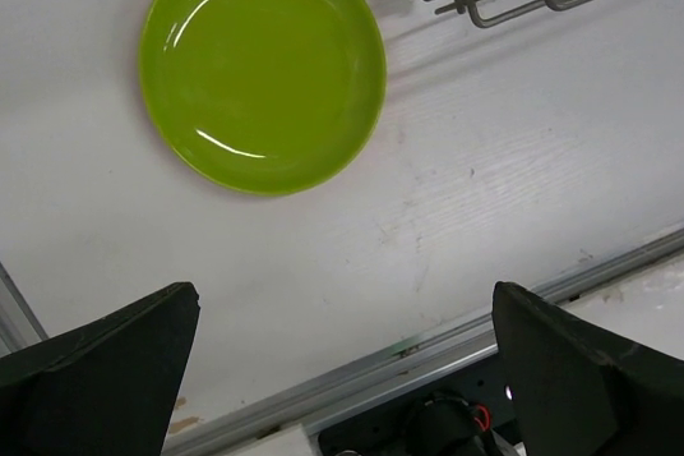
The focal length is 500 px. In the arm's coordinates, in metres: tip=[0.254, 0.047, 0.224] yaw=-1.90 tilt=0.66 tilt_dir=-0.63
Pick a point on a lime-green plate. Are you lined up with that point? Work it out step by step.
Lime-green plate: pixel (264, 61)
Where the gripper would land, going straight down: (284, 186)
Offset right in the image ~ -0.009 m
Offset up in the image ~ 0.080 m
Image right, in the arm's axes = (cos(yaw), sin(yaw)) = (cos(-1.90), sin(-1.90)) = (-0.323, -0.946)
Image up, in the arm's axes = (-sin(yaw), cos(yaw)) = (0.946, -0.323)
Move = offset right * image right + offset up * image up = -0.009 * (-0.323, -0.946) + 0.080 * (0.946, -0.323) = (0.079, -0.017) m
Goal = tip + move = (0.254, 0.047) + (0.079, -0.017) = (0.333, 0.030) m
Distance to move = sqrt(0.079**2 + (-0.017)**2) = 0.081 m
Lined up (within 0.02 m)? 0.081 >= 0.02, so no
